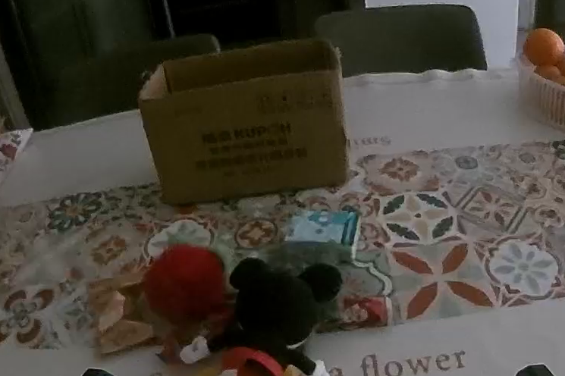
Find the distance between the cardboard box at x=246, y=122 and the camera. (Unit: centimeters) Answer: About 51.4 centimeters.
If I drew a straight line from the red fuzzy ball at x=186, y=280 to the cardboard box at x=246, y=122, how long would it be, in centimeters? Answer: About 20.8 centimeters.
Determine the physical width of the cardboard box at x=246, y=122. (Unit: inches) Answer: About 9.0 inches.
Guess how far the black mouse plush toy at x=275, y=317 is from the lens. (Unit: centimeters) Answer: About 34.8 centimeters.
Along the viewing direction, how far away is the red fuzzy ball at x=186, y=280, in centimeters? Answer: About 39.3 centimeters.
